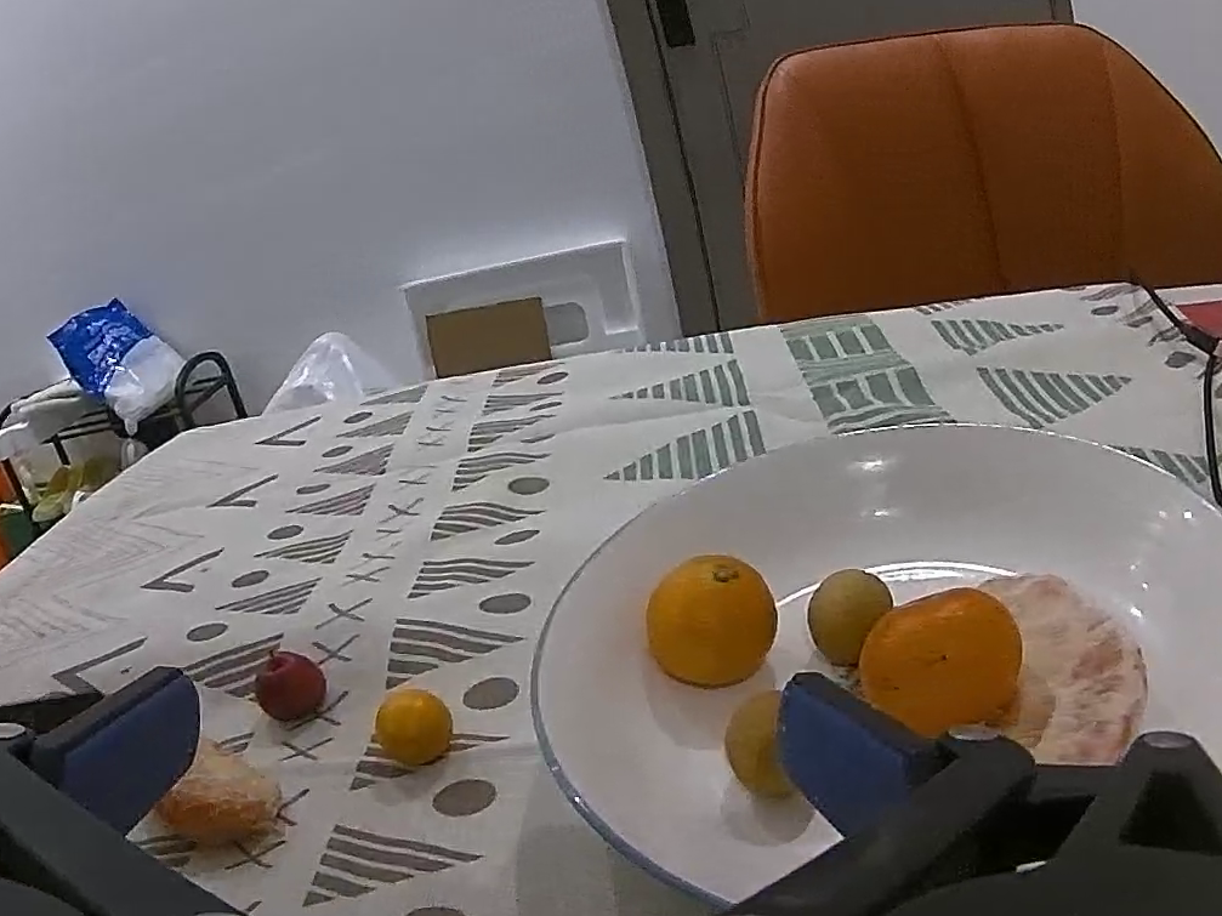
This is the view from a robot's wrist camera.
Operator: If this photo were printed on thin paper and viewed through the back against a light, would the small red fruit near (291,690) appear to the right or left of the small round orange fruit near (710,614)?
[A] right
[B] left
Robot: A
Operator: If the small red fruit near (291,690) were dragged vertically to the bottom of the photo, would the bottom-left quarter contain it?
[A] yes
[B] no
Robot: A
